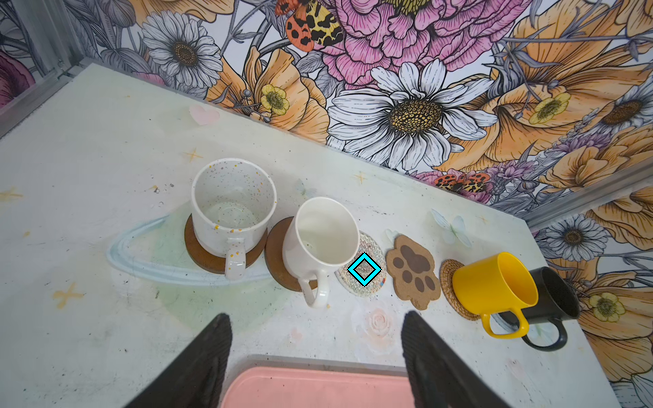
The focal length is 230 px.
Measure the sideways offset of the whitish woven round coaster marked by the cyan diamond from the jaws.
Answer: Around 8.1 cm right.
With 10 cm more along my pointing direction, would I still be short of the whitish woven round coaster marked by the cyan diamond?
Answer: yep
